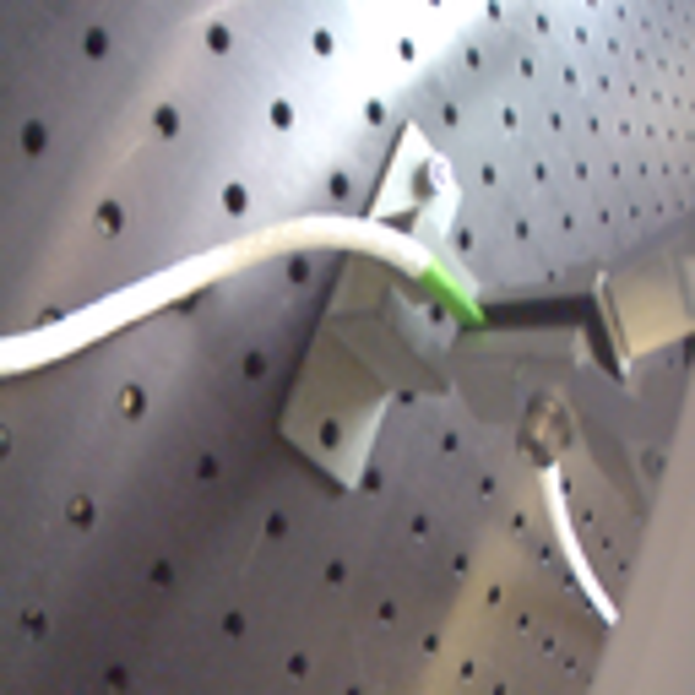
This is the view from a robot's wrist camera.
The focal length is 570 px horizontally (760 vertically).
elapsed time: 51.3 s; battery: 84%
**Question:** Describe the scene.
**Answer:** A metal surface covered in a grid of small holes fills the view, with a grey metal bracket mounted on it. A thick white cable curves in from the left and ends in a green section near a grey metal part. A thinner white cable hangs from a round metal connector on the right.

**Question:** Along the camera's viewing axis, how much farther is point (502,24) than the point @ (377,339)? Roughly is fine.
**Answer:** Around 6 centimetres, I think.

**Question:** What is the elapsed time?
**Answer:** 51.3 s

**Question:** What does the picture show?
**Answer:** It shows a metal bracket and white cables on a perforated metal surface.

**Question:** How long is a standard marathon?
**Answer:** A standard marathon is about 42.2 kilometres long.

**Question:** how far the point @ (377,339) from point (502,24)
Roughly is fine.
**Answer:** I get 13 centimetres.

